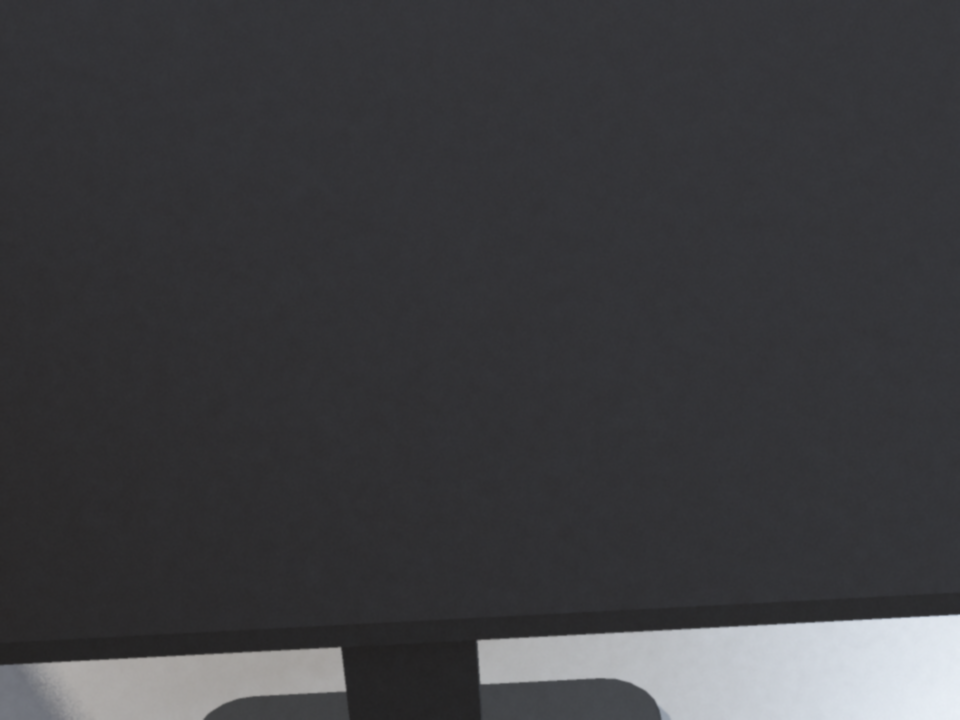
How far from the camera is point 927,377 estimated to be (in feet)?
1.577

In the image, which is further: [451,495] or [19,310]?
[451,495]

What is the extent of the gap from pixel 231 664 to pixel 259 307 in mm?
285

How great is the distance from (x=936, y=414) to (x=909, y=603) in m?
0.084

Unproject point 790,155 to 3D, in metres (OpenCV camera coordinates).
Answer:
(0.104, -0.069, 0.445)

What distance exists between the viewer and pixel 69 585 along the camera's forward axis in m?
0.513

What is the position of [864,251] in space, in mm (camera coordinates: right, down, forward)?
(133, -38, 460)

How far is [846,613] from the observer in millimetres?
524

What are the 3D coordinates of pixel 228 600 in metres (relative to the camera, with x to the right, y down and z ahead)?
(-0.098, 0.094, 0.517)

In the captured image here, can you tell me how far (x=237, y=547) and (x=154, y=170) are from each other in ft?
0.491

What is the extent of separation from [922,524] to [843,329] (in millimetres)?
91

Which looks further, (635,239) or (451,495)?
(451,495)

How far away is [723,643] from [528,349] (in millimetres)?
275

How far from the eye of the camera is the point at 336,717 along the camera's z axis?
627 millimetres

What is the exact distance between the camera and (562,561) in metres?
0.512

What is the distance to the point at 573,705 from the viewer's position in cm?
62.6

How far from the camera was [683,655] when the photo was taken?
672mm

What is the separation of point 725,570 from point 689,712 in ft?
0.480

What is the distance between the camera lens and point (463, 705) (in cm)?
55.2

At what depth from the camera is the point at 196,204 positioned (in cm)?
45.0
